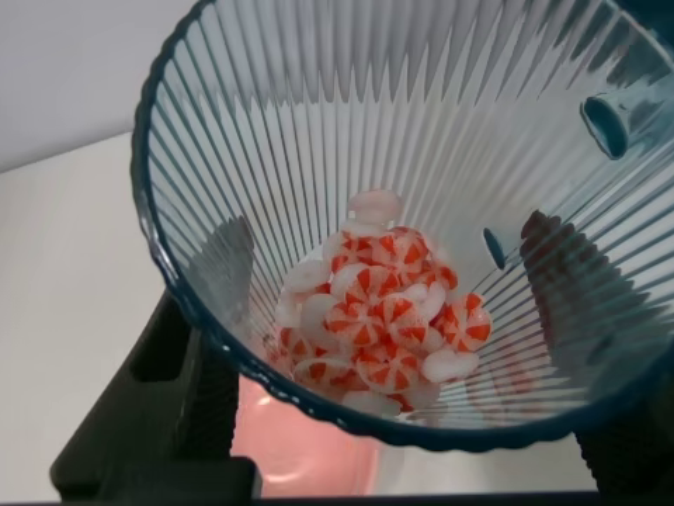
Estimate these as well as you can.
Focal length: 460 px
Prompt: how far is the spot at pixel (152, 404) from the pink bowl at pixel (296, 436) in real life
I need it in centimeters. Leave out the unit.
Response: 24.6

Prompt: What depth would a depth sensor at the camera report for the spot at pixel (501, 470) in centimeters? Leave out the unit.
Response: 28.7

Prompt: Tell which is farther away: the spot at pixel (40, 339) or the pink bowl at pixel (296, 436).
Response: spot at pixel (40, 339)

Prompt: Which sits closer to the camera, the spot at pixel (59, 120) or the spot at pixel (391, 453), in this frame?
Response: spot at pixel (391, 453)

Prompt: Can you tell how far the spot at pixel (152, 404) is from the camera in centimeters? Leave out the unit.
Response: 7.2

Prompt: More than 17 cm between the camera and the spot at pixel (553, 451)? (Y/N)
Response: Y

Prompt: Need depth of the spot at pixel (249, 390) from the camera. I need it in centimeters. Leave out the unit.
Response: 31.9

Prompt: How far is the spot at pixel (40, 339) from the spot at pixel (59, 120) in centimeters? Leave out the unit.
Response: 20.9

